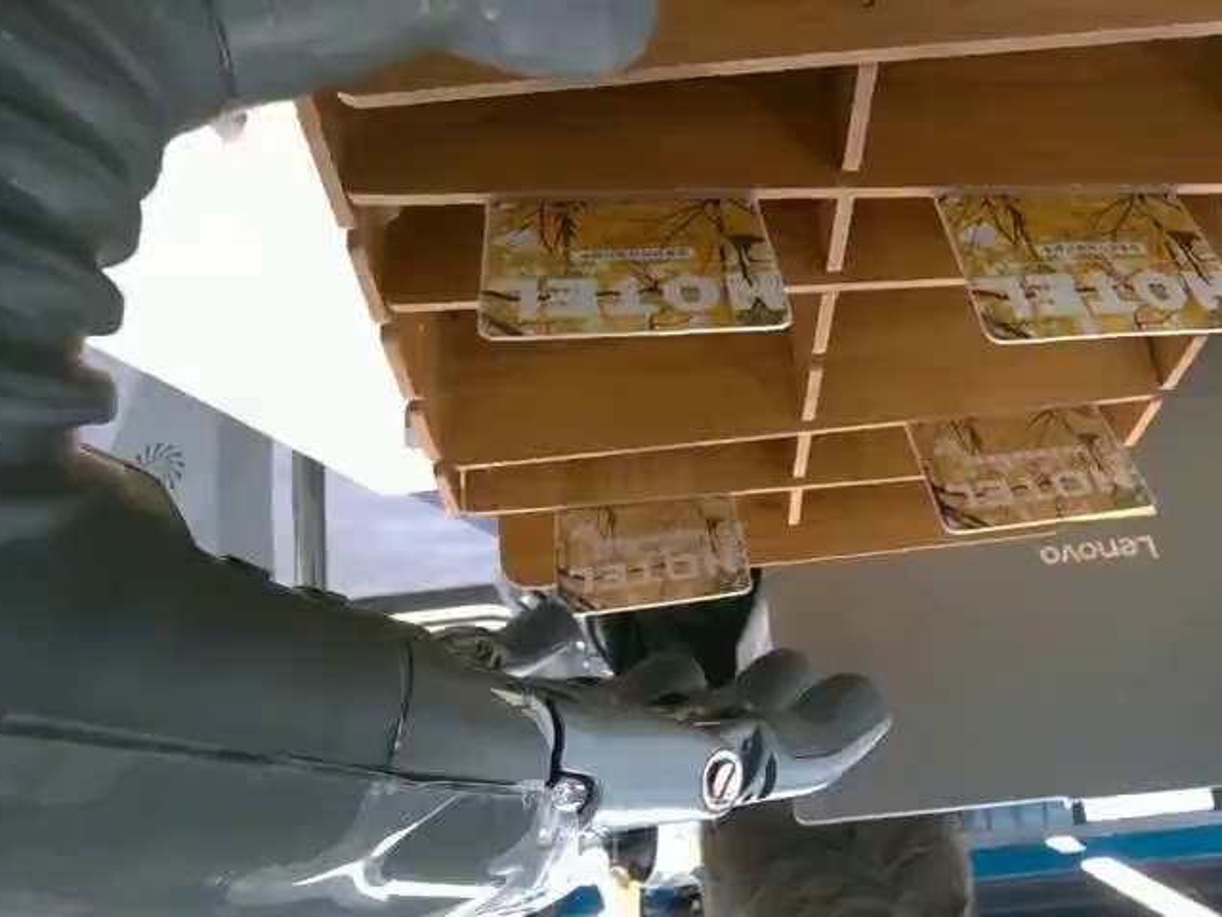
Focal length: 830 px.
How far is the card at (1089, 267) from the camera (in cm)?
16.7
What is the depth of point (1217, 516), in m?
0.437
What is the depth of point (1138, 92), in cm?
17.7
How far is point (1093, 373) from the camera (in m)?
0.227
